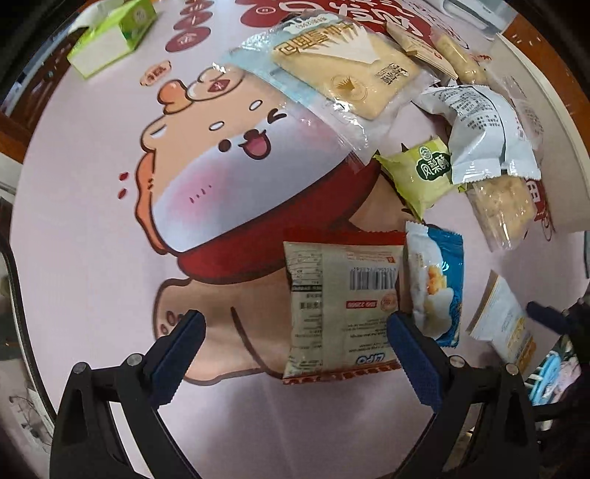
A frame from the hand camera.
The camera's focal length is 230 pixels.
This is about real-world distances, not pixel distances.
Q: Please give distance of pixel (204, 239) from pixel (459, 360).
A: About 14.2 cm.
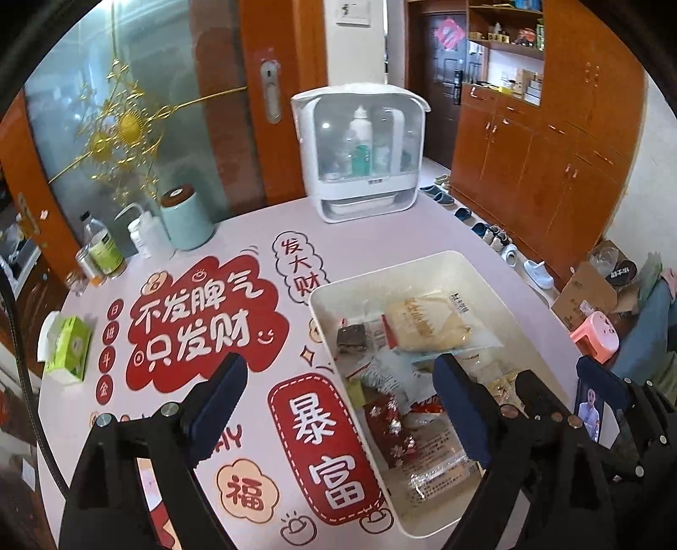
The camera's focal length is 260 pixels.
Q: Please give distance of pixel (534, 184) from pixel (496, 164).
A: About 34.9 cm.
